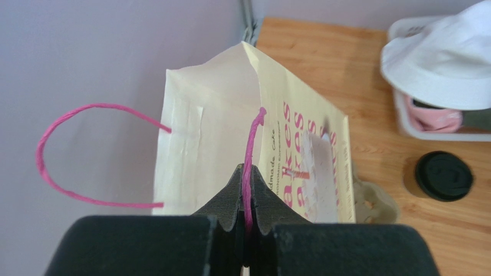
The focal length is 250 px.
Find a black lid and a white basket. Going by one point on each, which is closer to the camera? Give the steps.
Black lid: pixel (442, 171), depth ≈ 42.1 cm
White basket: pixel (406, 27), depth ≈ 51.6 cm
Comparison: 42.1 < 51.6
Closer to the camera: black lid
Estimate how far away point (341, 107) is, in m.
0.586
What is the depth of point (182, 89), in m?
0.244
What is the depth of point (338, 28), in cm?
65.2
